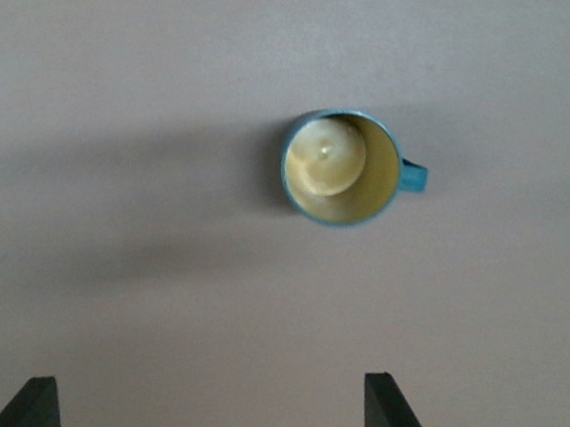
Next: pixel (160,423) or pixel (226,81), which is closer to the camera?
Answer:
pixel (226,81)
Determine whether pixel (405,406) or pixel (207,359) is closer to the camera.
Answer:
pixel (405,406)
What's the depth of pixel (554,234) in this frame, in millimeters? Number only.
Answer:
482
